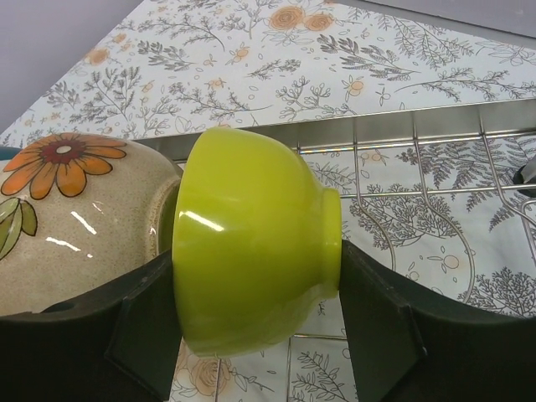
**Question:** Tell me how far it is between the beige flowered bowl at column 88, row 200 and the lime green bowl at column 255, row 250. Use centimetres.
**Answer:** around 7.2cm

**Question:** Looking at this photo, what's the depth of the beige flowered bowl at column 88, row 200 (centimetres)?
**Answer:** around 13.1cm

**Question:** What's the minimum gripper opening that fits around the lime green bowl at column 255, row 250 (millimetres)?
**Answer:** around 63mm

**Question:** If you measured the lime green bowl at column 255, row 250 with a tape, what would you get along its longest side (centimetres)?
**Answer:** around 8.9cm

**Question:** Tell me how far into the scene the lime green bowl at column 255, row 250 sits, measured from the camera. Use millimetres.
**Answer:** around 115mm

